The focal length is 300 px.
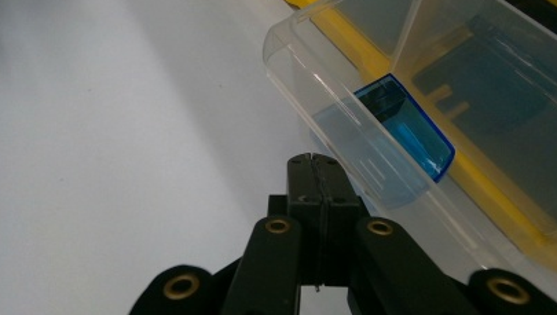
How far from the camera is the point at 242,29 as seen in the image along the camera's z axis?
0.813 ft

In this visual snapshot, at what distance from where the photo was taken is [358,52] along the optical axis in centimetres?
19.8

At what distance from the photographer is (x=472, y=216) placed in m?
0.171

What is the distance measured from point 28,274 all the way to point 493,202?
27.2cm

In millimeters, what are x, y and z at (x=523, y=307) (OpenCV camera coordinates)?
(41, 25, 50)

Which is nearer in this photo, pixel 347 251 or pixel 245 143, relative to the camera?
pixel 347 251

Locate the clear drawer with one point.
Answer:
[347,107]

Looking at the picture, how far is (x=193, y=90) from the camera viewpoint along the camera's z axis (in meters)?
0.228

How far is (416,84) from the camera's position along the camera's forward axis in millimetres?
180

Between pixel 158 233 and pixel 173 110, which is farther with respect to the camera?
pixel 173 110

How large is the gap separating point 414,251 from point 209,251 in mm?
141

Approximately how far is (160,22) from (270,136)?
0.154 meters

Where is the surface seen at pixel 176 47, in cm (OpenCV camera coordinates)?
(-8.4, -9.1, 24.8)

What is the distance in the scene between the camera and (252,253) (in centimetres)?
6.2

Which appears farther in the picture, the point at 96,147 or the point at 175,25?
the point at 175,25

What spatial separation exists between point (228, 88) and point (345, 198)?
0.168m

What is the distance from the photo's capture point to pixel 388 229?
7.1cm

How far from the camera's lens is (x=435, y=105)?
0.174 meters
